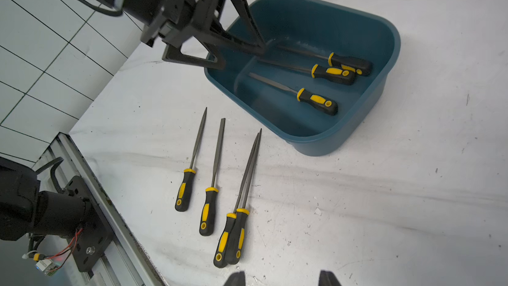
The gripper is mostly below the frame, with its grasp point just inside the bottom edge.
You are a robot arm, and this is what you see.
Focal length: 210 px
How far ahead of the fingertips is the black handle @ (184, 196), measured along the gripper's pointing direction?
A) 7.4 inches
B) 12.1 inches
A)
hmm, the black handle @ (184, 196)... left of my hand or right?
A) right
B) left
B)
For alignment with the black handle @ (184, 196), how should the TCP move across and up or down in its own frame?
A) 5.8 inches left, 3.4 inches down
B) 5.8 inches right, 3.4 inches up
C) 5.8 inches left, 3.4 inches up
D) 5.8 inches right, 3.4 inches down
A)
